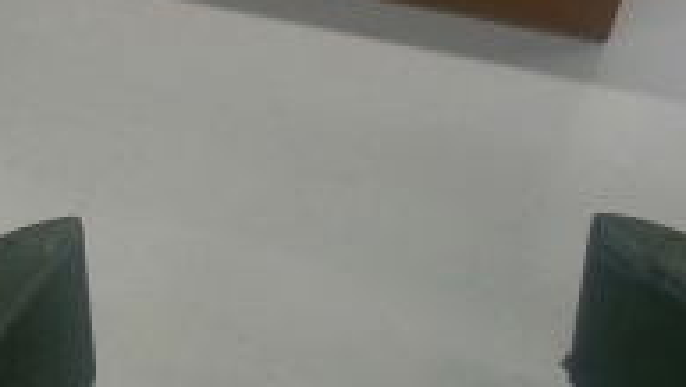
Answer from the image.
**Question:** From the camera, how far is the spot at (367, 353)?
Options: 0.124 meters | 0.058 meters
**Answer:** 0.124 meters

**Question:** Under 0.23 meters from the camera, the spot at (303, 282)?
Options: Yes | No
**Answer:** Yes

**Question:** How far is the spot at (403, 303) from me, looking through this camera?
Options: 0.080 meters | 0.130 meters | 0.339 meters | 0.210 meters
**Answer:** 0.130 meters

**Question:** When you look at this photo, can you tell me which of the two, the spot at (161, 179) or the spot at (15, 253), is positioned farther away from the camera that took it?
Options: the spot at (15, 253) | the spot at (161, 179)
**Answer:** the spot at (161, 179)

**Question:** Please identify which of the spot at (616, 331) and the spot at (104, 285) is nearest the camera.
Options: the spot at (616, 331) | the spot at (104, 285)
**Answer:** the spot at (616, 331)

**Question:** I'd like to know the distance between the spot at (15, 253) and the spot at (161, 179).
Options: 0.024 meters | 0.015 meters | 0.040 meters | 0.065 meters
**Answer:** 0.065 meters

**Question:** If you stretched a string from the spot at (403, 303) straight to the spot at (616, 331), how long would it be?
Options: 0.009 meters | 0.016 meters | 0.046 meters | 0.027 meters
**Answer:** 0.046 meters

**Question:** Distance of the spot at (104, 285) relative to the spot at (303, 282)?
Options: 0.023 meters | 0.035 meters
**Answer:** 0.035 meters

